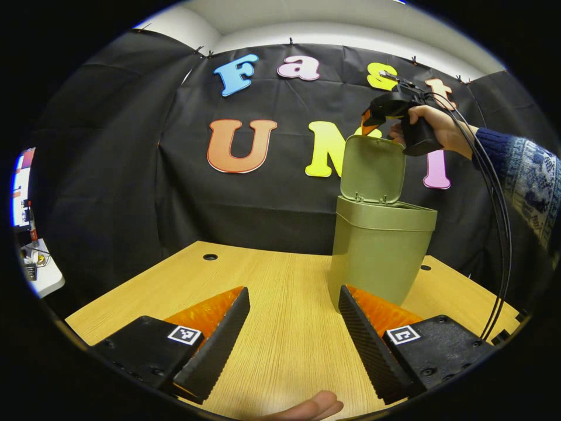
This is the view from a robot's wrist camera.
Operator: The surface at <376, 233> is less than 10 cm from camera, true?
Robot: No.
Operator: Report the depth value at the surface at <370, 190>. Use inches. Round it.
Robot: 17 in.
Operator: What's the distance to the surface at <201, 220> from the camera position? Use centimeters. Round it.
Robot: 73 cm.
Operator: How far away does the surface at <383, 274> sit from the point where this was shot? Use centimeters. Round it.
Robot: 29 cm.
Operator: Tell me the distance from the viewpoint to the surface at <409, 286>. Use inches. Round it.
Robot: 11 in.
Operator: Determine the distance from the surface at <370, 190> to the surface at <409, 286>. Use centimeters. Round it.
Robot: 28 cm.
